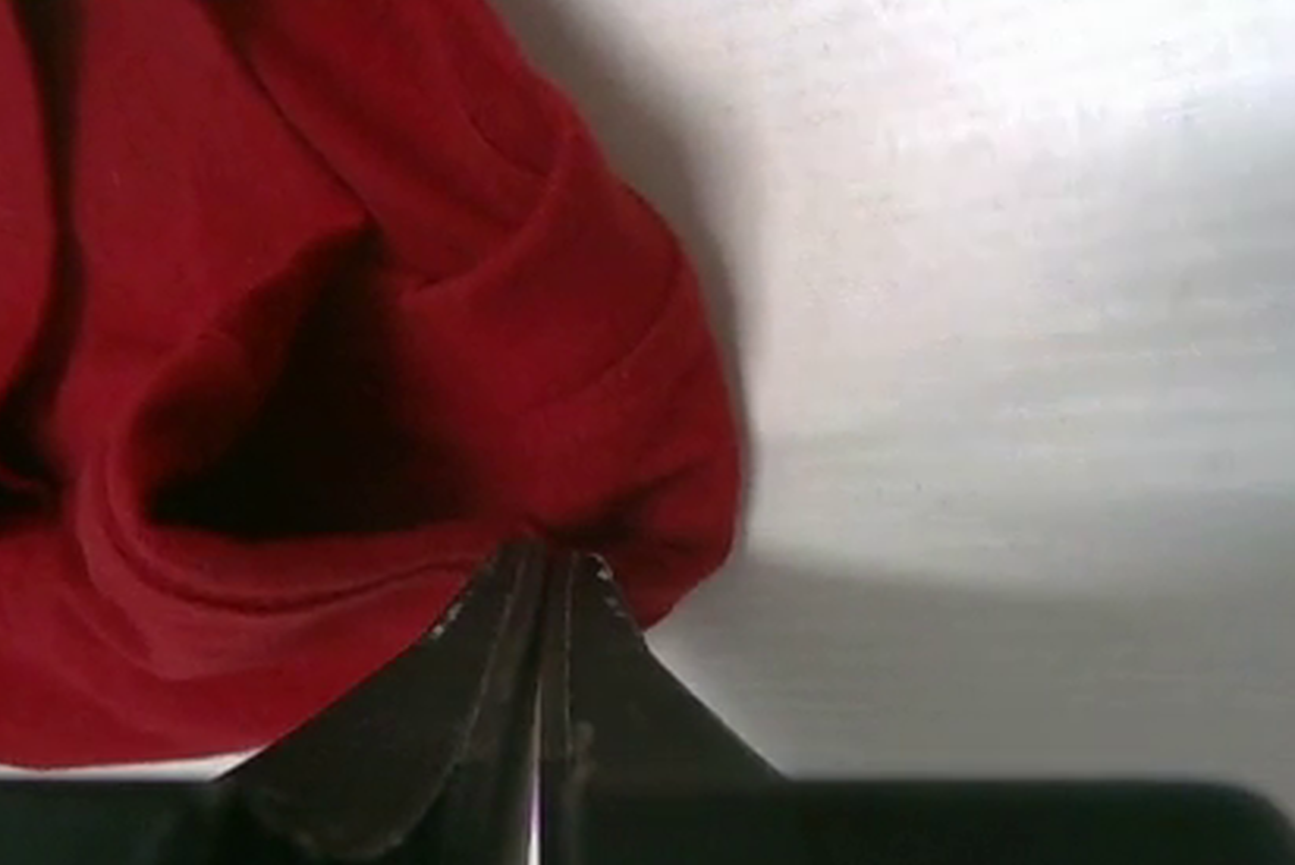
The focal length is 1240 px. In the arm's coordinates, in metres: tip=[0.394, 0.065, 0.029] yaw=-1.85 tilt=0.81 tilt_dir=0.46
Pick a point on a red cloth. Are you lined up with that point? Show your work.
Red cloth: at (117, 281)
Where the gripper would land if lowered vertically: (614, 549)
Gap right in the image ≈ -0.096 m
Gap up in the image ≈ 0.024 m
Image right, in the arm's axes = (cos(yaw), sin(yaw)) = (cos(-1.85), sin(-1.85)) = (-0.276, -0.961)
Image up, in the arm's axes = (-sin(yaw), cos(yaw)) = (0.961, -0.276)
Move = gap right · image right + gap up · image up = -0.096 · (-0.276, -0.961) + 0.024 · (0.961, -0.276) = (0.050, 0.086) m
Target = tip + move = (0.394, 0.065) + (0.050, 0.086) = (0.444, 0.151) m
Length of the move = √(0.050² + 0.086²) = 0.099 m
Lined up (within 0.02 m)? 0.099 ≥ 0.02, so no
